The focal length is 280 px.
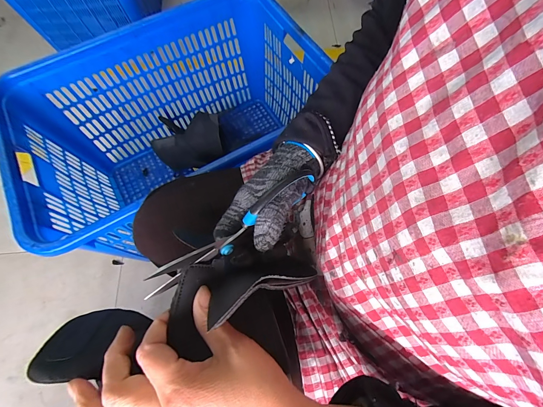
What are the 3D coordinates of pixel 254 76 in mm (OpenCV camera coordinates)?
(-57, -459, 1029)

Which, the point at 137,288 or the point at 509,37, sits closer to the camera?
the point at 509,37

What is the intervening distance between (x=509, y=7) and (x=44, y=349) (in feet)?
1.38

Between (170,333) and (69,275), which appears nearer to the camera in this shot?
(170,333)

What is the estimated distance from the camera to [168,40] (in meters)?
0.82

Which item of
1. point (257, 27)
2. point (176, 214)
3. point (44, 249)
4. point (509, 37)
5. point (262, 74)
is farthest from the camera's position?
point (262, 74)

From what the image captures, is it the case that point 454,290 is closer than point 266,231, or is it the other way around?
point 454,290

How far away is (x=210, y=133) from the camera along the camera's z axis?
2.991ft

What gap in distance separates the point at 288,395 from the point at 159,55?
0.92m

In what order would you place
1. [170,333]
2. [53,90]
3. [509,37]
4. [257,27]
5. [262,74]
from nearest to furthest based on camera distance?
[509,37] → [170,333] → [53,90] → [257,27] → [262,74]

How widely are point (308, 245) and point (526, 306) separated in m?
0.25

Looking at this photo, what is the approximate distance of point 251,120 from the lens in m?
1.08

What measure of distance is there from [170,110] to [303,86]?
0.48m

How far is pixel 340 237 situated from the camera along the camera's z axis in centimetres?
24.9

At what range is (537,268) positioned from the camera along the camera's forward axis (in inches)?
4.32

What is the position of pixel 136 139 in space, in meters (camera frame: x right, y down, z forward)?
(-0.471, -0.224, 1.017)

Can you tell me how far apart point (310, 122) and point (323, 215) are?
0.335 ft

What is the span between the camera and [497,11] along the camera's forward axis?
0.478 ft

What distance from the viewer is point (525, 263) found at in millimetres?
113

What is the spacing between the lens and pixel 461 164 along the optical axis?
14.4 cm

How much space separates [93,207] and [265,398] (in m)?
0.81

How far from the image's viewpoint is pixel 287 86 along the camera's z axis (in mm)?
890

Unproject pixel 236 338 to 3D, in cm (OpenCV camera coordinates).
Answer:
(-2.7, 10.5, 22.0)
